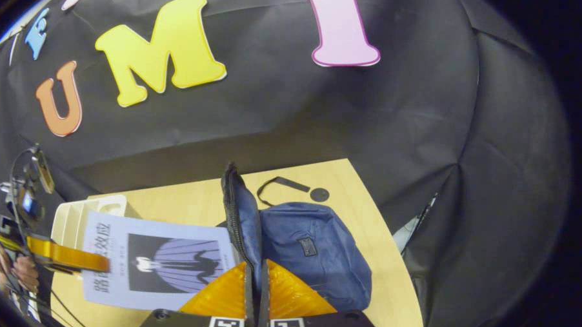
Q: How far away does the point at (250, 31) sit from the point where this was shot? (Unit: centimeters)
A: Roughly 44.5 centimeters.
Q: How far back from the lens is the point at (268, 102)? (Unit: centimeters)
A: I'd say 57.8 centimeters.
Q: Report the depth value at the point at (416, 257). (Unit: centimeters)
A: Its depth is about 95.7 centimeters.
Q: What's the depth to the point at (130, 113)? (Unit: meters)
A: The depth is 0.518 meters.
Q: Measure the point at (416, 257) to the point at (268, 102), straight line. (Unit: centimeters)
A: I'd say 117.7 centimeters.
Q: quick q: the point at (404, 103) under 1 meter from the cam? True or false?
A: True.
